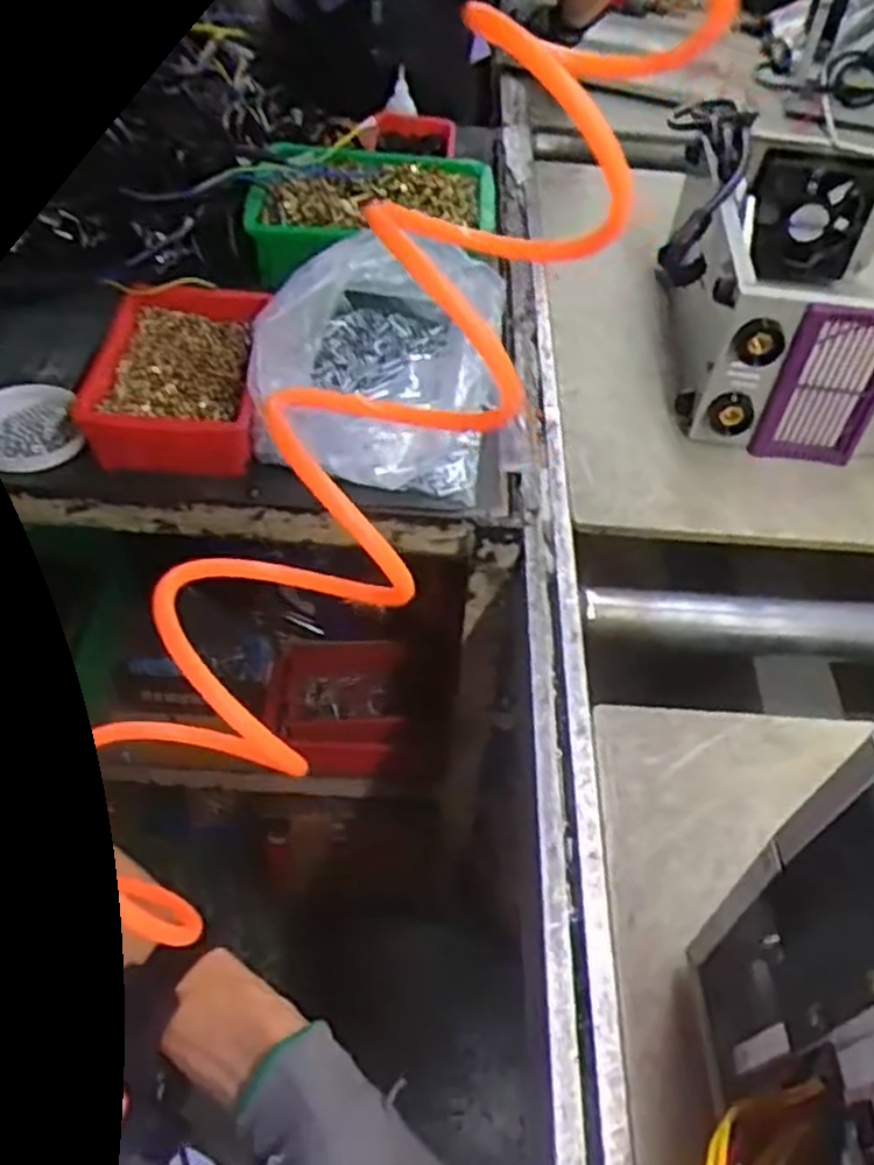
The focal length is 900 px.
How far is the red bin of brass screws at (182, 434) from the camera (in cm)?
75.6
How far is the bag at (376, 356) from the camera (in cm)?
76.5
